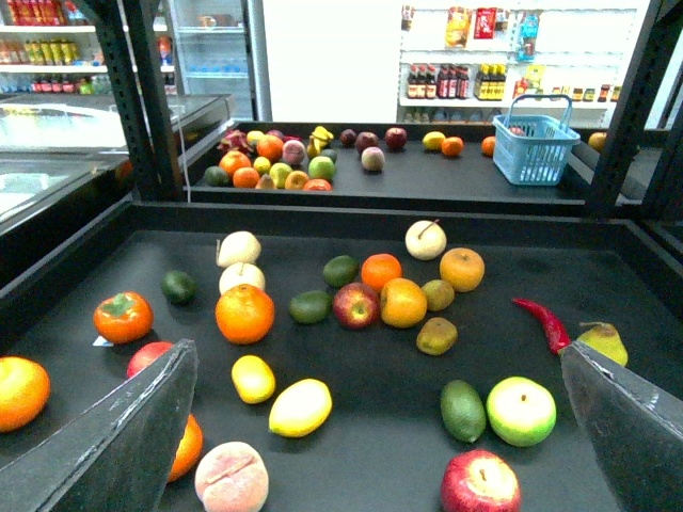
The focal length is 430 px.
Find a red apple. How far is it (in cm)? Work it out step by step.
Position in the image: (480, 482)
Edge pixels: (442, 480), (517, 480)
Size in the image = 517 - 442 = 75 px
Real size ~ 7.9 cm
Distance = focal length * real size / size in the image = 430 * 7.9 / 75 = 45.3 cm
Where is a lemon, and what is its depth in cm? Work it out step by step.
Position in the image: (302, 408)
Edge pixels: (276, 433), (325, 385)
Size in the image = sqrt((325 - 276)**2 + (433 - 385)**2) = 69 px
Real size ~ 8.8 cm
Distance = focal length * real size / size in the image = 430 * 8.8 / 69 = 54.8 cm
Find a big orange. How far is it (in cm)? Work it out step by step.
Position in the image: (245, 309)
Edge pixels: (245, 284), (245, 344)
Size in the image = 344 - 284 = 60 px
Real size ~ 10.0 cm
Distance = focal length * real size / size in the image = 430 * 10.0 / 60 = 71.7 cm
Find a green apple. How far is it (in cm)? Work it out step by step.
Position in the image: (520, 405)
Edge pixels: (506, 440), (535, 382)
Size in the image = sqrt((535 - 506)**2 + (440 - 382)**2) = 65 px
Real size ~ 8.9 cm
Distance = focal length * real size / size in the image = 430 * 8.9 / 65 = 58.9 cm
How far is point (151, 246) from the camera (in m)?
1.025
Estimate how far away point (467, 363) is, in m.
0.696
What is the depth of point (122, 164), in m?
1.188
